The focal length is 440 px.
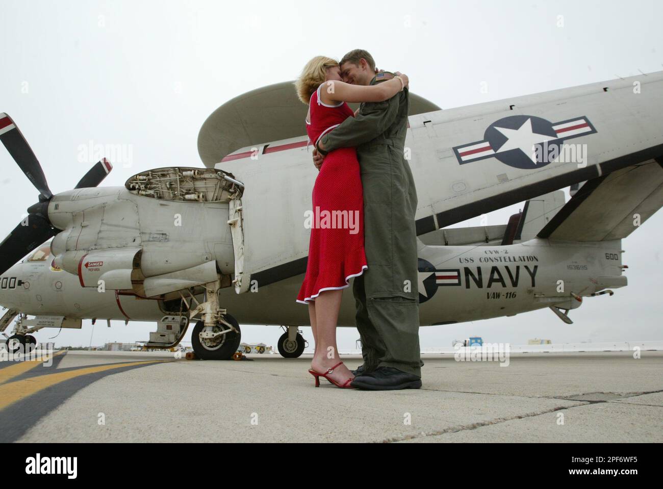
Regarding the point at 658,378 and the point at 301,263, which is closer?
the point at 658,378

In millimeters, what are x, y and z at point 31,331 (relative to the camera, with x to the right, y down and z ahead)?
(-6870, 1988, 10031)

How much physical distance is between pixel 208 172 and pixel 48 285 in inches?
204

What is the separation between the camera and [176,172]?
7188 mm

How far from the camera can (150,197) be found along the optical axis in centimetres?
733

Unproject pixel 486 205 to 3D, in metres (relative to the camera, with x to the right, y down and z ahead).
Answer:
(2.29, -0.58, 6.45)

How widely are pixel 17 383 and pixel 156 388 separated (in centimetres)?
84

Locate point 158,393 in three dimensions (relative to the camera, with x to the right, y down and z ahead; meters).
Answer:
(-0.81, 0.69, 2.04)

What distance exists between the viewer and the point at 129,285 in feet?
22.6

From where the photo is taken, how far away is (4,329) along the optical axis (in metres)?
10.8

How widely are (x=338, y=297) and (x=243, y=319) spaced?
725cm

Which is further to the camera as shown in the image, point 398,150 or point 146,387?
point 398,150

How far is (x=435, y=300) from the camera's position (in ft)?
29.3

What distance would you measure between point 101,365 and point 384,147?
353 cm

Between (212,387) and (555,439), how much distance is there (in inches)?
68.7

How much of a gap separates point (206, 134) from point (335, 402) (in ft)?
33.0

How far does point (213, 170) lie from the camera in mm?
7129

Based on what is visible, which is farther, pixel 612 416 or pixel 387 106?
pixel 387 106

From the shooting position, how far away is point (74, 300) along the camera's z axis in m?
9.43

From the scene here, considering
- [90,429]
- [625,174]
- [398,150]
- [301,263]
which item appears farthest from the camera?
[625,174]

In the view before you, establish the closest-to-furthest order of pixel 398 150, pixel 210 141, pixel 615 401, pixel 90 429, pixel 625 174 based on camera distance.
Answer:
1. pixel 90 429
2. pixel 615 401
3. pixel 398 150
4. pixel 625 174
5. pixel 210 141

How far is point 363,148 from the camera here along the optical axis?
272 centimetres

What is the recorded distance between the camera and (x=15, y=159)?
307 inches
